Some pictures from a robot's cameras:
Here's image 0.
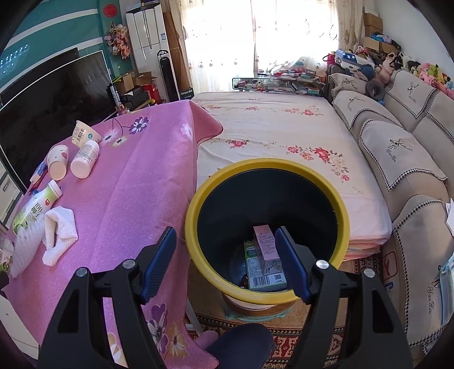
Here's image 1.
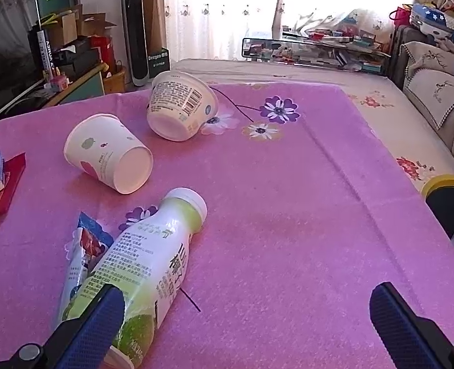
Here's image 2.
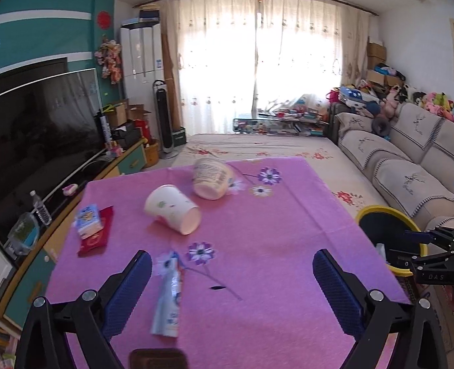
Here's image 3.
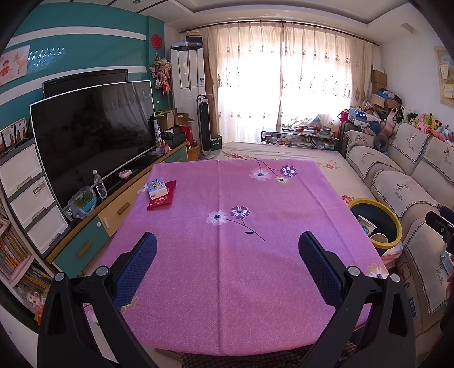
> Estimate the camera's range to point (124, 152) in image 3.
around 62.1 inches
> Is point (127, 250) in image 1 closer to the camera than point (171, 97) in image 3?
yes
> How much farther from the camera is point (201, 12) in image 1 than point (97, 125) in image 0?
82.1 inches
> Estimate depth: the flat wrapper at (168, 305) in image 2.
around 8.2 inches
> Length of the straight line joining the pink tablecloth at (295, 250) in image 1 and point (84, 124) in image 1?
around 10.1 inches
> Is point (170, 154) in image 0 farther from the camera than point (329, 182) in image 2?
no
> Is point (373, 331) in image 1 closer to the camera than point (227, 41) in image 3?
yes
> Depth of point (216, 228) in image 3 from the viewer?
around 14.8 inches
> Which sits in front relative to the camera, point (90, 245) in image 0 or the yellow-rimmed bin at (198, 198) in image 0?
point (90, 245) in image 0
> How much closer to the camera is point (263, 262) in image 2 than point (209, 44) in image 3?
76.7 inches
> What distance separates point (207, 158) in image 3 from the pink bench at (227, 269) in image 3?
around 90.6 inches
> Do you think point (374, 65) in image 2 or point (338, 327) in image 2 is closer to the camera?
point (338, 327) in image 2
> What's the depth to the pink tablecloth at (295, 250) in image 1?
around 10.0 inches
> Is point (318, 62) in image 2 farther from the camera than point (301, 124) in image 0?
yes
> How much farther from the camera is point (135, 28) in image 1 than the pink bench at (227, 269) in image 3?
70.3 inches
